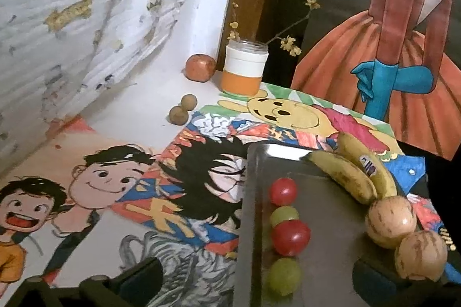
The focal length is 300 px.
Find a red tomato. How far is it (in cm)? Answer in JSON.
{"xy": [291, 237], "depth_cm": 23.7}
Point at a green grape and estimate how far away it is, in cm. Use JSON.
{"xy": [285, 276], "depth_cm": 20.8}
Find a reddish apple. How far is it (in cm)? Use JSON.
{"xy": [200, 67], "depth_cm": 56.8}
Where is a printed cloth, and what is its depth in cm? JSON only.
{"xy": [34, 10], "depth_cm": 16.8}
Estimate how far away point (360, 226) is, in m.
0.305
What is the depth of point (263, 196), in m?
0.313
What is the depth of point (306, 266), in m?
0.246
